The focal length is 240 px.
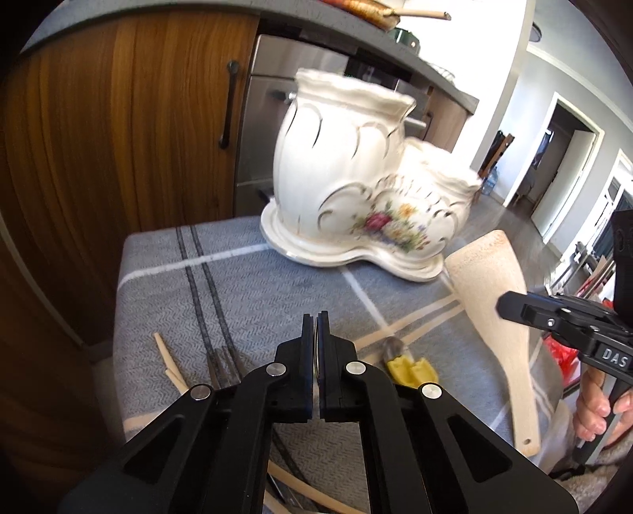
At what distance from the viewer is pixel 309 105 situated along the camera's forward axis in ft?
0.413

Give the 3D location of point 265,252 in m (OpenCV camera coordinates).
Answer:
(-0.046, -0.008, 0.213)

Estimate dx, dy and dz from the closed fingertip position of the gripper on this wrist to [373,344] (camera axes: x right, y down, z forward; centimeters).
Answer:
(4.3, 2.7, 4.2)

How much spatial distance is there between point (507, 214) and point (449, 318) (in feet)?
11.035

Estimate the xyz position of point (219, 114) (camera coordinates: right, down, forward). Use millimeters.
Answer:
(-154, -234, 313)

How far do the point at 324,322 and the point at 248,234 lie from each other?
0.469 ft

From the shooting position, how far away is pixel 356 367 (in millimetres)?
77

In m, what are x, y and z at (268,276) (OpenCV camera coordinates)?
(-0.039, 0.012, 0.195)

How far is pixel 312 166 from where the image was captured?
0.141 meters

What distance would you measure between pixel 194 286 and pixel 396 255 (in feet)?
0.549

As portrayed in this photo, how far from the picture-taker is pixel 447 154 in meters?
0.192

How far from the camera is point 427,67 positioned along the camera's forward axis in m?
0.448

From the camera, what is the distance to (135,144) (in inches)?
9.93

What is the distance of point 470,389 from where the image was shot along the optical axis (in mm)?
155

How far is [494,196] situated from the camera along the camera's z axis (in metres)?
2.766

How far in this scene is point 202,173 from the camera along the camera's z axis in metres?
0.370

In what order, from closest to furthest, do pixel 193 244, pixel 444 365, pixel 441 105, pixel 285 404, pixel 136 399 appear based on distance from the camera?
pixel 285 404 → pixel 136 399 → pixel 444 365 → pixel 193 244 → pixel 441 105

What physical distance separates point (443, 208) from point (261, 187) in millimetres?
395

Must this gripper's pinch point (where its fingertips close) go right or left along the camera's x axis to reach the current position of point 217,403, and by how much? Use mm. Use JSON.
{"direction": "left", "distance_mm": 32}

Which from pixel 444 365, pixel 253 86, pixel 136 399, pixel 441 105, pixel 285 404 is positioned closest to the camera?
pixel 285 404

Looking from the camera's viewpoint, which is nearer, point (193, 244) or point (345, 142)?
point (345, 142)

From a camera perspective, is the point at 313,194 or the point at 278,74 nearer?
the point at 313,194

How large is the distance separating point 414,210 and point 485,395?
6.82 inches

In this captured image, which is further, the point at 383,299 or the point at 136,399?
the point at 383,299

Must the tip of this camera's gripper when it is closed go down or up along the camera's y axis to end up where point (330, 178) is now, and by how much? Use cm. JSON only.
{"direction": "up", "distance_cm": 8.5}

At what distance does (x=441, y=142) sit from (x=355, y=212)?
94.9 centimetres

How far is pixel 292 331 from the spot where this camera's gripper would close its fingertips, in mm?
42
